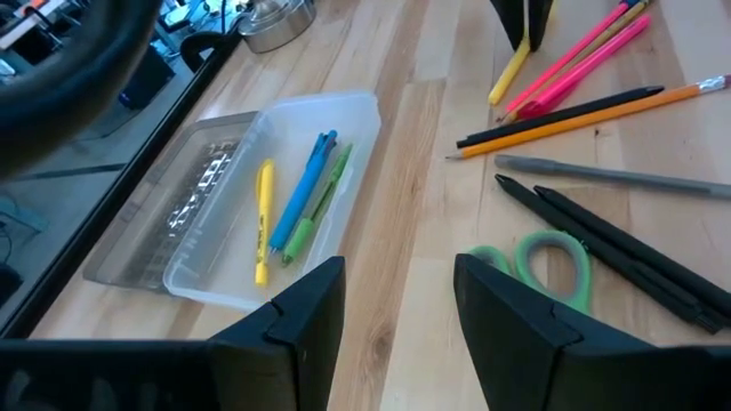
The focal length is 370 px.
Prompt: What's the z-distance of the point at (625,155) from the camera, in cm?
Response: 24.7 centimeters

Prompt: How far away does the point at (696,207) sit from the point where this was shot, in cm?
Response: 21.1 centimeters

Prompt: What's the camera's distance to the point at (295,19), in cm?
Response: 56.4 centimeters

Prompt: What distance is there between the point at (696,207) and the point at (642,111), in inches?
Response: 3.4 inches

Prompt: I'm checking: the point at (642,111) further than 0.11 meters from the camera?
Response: yes

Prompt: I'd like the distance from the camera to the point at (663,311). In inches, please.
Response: 7.4 inches

